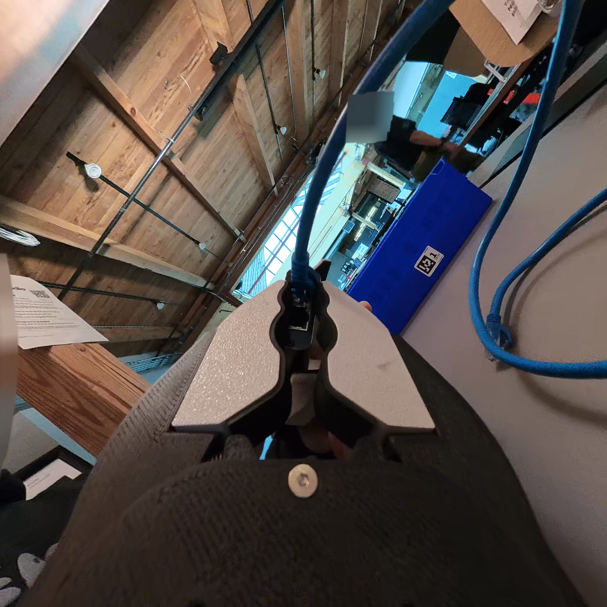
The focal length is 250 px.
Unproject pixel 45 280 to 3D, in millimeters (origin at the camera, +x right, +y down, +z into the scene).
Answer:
(-2698, -240, 2662)

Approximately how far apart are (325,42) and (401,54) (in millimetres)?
6188

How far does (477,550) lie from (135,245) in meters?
4.175

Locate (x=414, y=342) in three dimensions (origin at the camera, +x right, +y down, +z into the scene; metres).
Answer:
(0.144, 0.051, 0.329)

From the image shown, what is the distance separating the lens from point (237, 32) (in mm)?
2923

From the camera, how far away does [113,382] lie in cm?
79.3

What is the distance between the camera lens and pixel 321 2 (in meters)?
3.766

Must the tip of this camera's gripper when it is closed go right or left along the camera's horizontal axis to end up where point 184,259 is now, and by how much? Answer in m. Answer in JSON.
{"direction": "left", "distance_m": 2.118}

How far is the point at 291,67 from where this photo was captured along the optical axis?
397.0 centimetres

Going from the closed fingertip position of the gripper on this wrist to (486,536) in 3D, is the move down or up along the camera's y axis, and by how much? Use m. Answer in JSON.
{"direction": "down", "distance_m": 0.048}

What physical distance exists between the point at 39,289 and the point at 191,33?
3.001m

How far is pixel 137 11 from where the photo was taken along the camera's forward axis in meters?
2.068

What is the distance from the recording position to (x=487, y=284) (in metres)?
0.251

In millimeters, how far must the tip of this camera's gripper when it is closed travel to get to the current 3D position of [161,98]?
3556

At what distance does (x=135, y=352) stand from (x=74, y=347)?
4630 mm

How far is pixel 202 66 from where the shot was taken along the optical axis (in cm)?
279.6

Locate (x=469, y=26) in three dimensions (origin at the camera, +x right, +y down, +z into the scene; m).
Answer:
(0.201, -0.335, 0.308)

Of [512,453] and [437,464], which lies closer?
[437,464]

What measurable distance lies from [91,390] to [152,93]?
307.0cm

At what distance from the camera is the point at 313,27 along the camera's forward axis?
393.4 centimetres

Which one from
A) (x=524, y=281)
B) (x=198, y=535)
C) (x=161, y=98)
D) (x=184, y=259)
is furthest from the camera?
(x=184, y=259)

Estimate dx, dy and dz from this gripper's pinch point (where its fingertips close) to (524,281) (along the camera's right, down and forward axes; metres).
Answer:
(0.176, -0.009, 0.058)

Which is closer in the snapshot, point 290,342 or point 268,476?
point 268,476

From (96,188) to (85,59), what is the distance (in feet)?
3.716

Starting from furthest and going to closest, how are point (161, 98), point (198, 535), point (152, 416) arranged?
point (161, 98) > point (152, 416) > point (198, 535)

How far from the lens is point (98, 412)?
0.730 meters

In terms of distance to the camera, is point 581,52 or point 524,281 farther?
point 581,52
